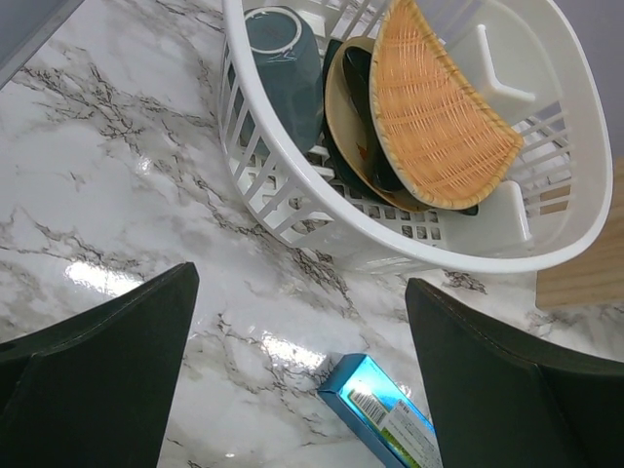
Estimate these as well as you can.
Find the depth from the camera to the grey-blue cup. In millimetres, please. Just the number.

275

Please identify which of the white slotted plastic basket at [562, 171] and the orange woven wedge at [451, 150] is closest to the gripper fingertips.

orange woven wedge

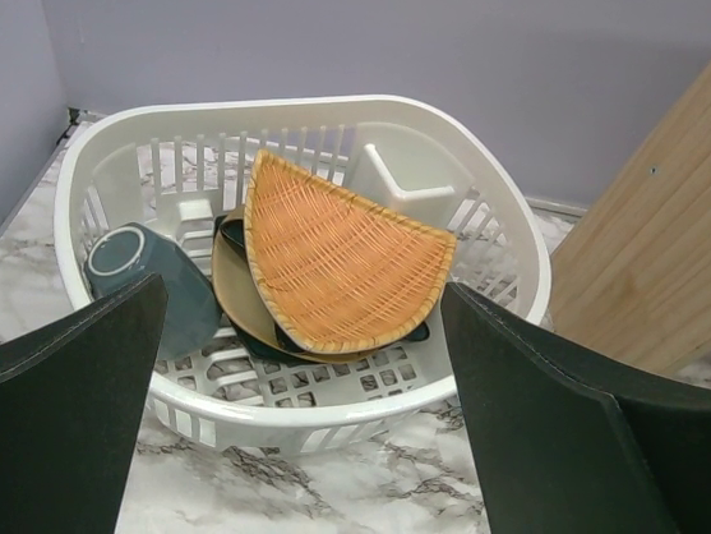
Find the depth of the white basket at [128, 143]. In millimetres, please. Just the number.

465

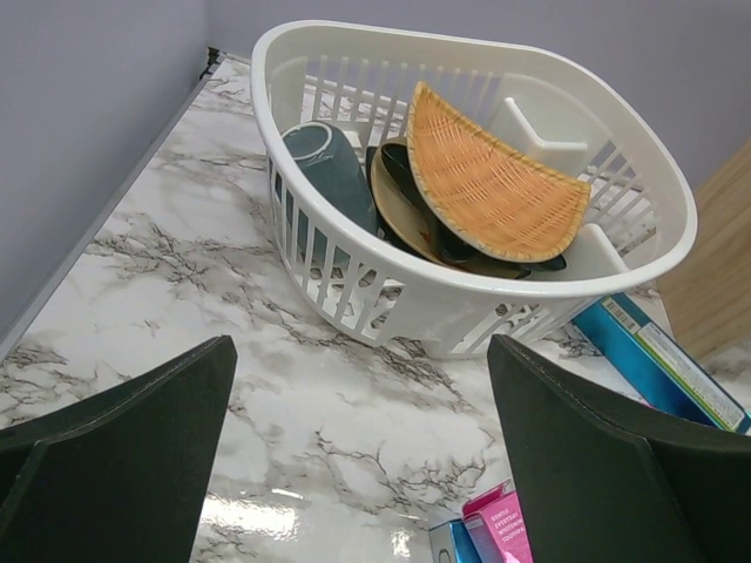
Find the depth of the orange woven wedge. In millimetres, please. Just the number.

499

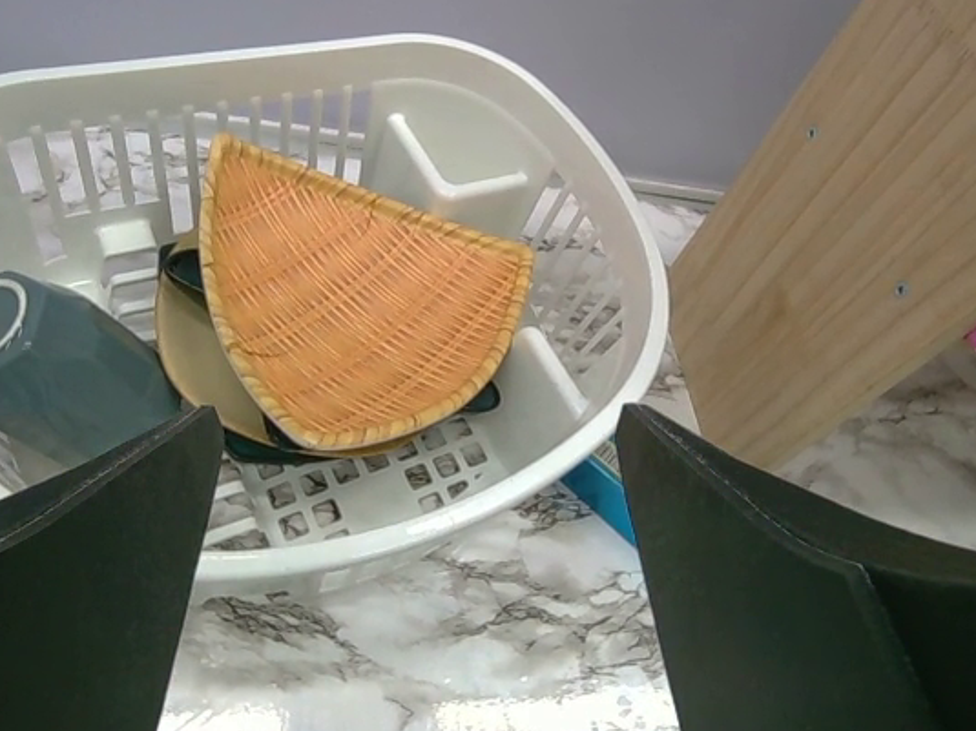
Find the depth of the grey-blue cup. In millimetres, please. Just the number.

328

